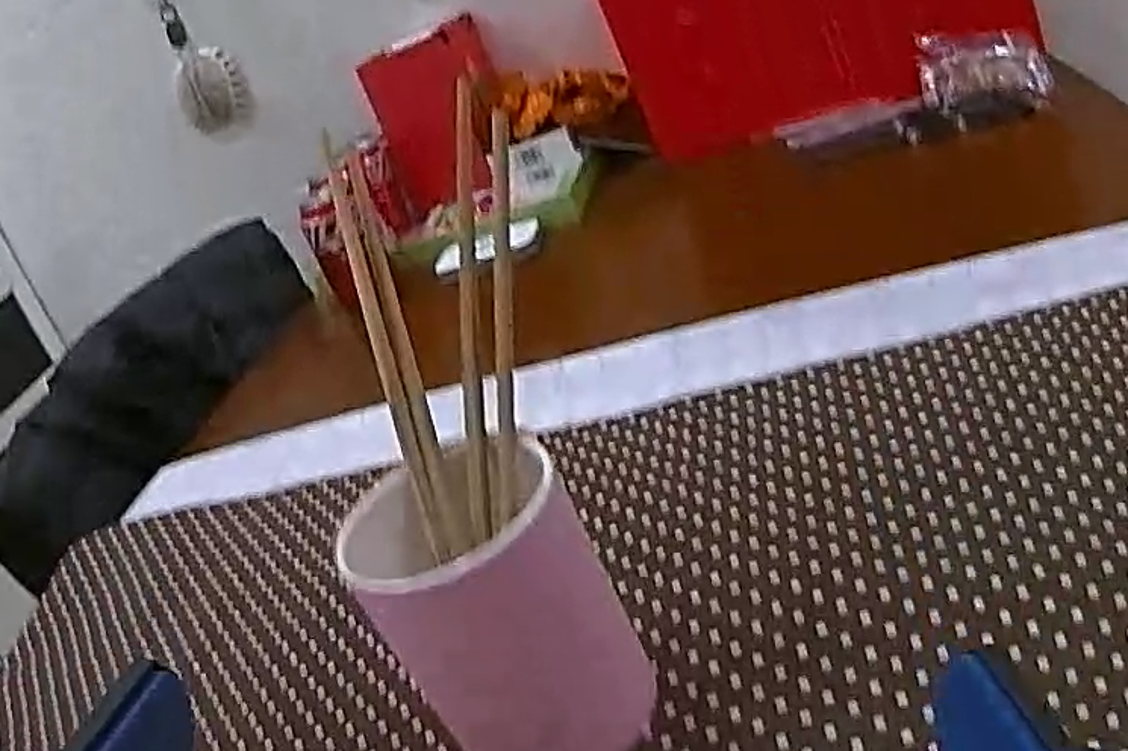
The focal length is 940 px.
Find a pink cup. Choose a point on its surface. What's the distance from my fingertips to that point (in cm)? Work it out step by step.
Where the fingertips would meet: pixel (573, 655), depth ~ 12.9 cm
Pink cup: pixel (515, 641), depth ~ 28.9 cm
Forward = object depth - fingertip depth = 28.9 - 12.9 = 16.0 cm
Right of the fingertips ~ -1.7 cm
Down from the fingertips ~ 4.1 cm
Distance = sqrt(forward**2 + right**2 + down**2) = sqrt(16.0**2 + (-1.7)**2 + 4.1**2) = 16.6 cm
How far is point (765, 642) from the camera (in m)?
0.342
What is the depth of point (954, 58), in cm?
74.8
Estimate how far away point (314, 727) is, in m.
0.391
